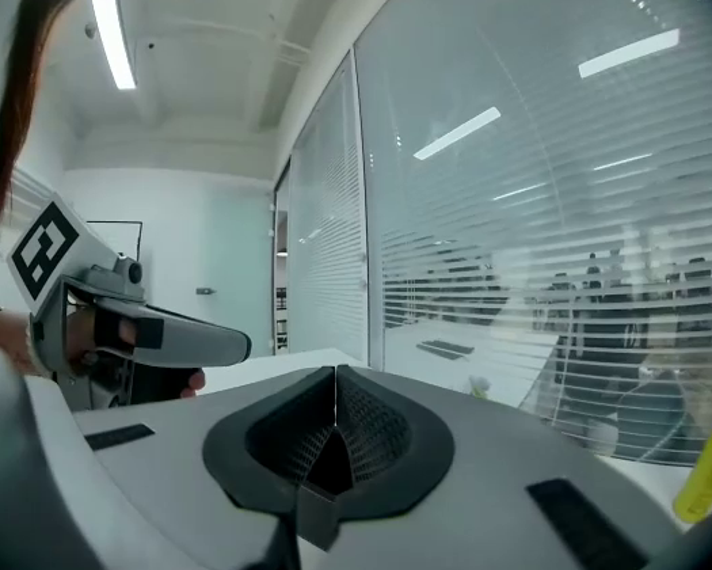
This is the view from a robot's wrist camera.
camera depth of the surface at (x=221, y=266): 202 cm
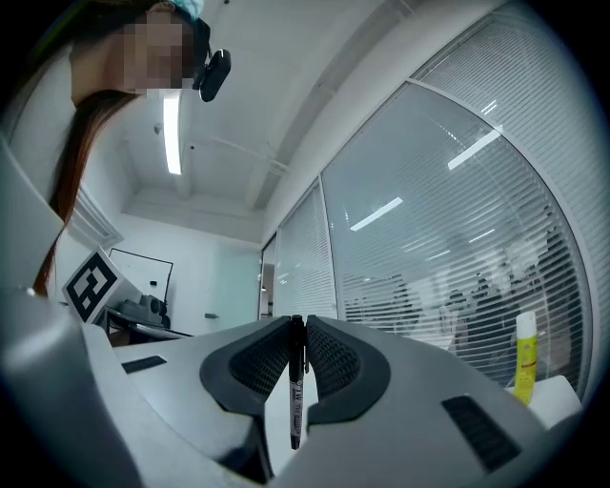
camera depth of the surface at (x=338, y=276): 85 cm
